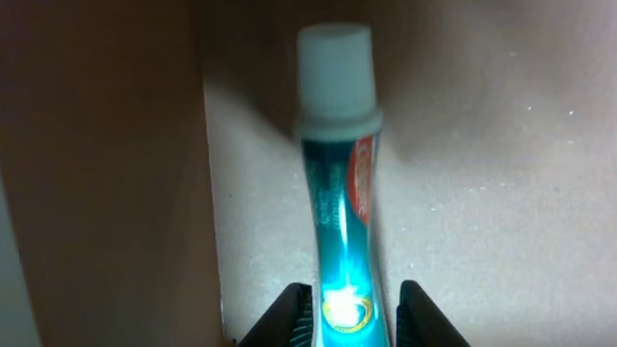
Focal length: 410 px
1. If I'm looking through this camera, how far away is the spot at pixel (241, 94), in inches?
About 4.6in.
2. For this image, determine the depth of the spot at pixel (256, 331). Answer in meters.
The spot at pixel (256, 331) sits about 0.072m away.
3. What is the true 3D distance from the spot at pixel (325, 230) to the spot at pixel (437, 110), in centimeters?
About 4.8cm apart.
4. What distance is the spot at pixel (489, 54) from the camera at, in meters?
That's 0.112m.
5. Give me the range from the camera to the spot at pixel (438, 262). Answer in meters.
0.136m.
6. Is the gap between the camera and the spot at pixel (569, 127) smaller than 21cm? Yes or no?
yes
